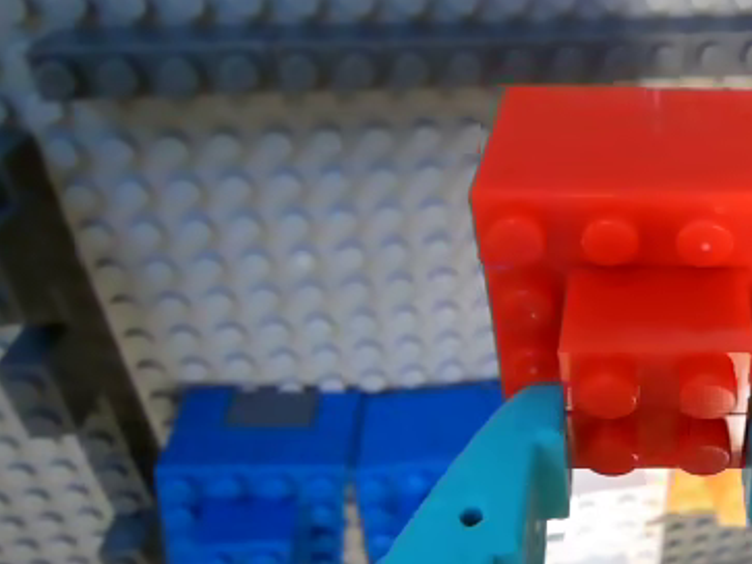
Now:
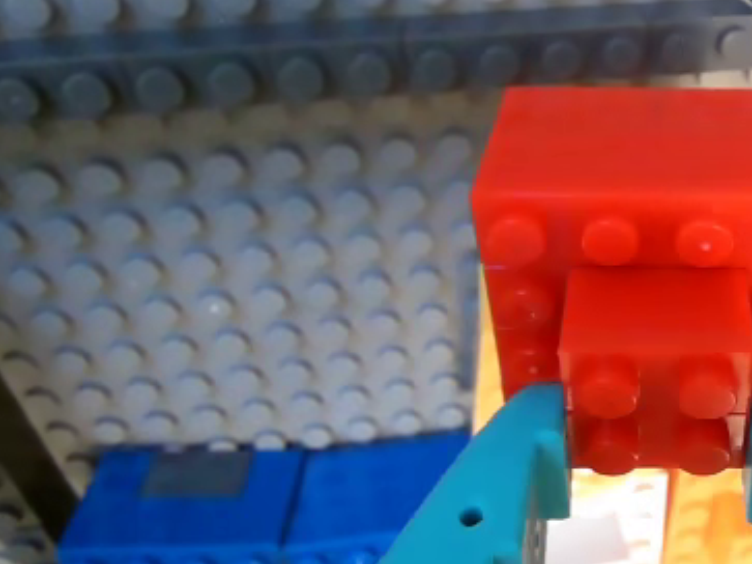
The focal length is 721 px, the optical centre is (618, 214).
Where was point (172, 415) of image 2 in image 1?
[251, 358]
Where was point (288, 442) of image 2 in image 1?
[348, 386]
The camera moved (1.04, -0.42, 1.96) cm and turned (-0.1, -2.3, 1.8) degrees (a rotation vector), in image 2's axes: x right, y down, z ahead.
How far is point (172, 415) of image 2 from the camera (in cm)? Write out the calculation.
Same point in image 1: (251, 358)
Lens distortion: small
Without the rotation = (251, 358) rotated by (0.1, 2.3, -1.8) degrees = (291, 365)
Parallax in x = 291 - 172 = 119 px
Pixels from centre = 291 - 618 = -327 px
Depth = (focal length * move right - pixels from centre * move ahead) / parallax = (721 * 1.04 - (-327) * 1.96) / 119 = (749.84 - (-640.92)) / 119 = 1390.76 / 119 = 11.7 cm
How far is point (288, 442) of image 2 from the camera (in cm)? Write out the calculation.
Same point in image 1: (348, 386)
Lens distortion: small
Without the rotation = (348, 386) rotated by (0.1, 2.3, -1.8) degrees = (386, 390)
Parallax in x = 386 - 288 = 98 px
Pixels from centre = 386 - 618 = -232 px
Depth = (focal length * move right - pixels from centre * move ahead) / parallax = (721 * 1.04 - (-232) * 1.96) / 98 = (749.84 - (-454.72)) / 98 = 1204.56 / 98 = 12.3 cm
